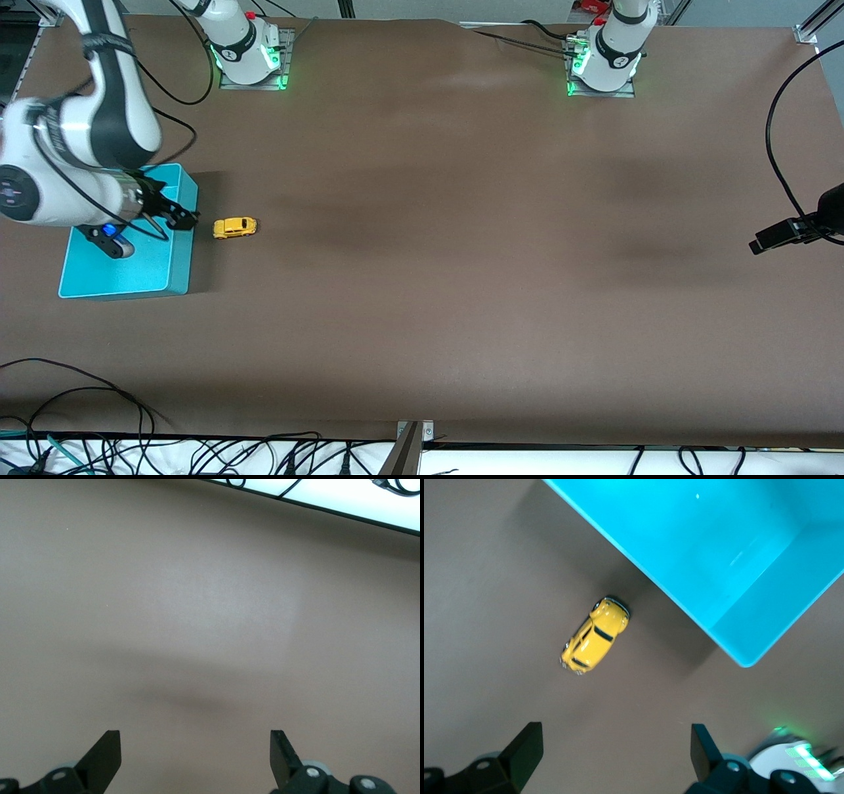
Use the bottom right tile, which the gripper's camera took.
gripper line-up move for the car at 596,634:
left 4 centimeters and up 4 centimeters
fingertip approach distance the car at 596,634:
17 centimeters
